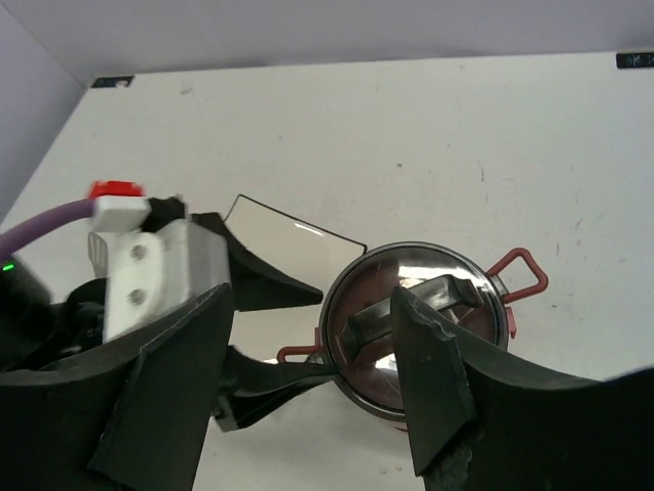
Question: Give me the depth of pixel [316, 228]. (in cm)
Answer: 55.0 cm

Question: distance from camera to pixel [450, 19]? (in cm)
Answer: 59.5 cm

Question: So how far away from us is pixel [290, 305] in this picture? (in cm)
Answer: 31.5 cm

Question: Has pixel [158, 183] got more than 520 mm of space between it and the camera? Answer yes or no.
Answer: Yes

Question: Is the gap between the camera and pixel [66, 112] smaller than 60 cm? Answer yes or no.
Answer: No

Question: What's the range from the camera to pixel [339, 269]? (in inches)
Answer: 19.6 in

